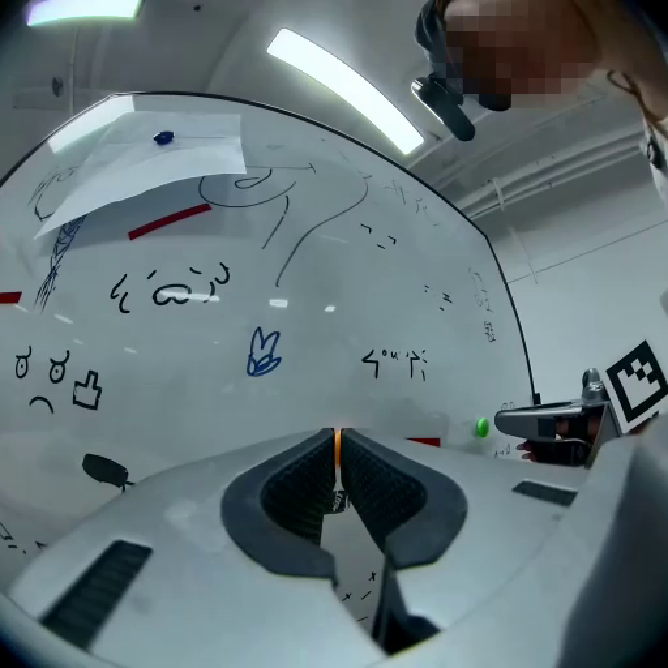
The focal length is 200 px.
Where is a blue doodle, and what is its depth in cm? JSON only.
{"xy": [264, 363], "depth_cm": 14.0}
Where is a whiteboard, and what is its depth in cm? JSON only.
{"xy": [307, 291], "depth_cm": 17.4}
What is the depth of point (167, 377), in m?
0.108
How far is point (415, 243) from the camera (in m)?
0.290
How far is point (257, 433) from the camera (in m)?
0.123
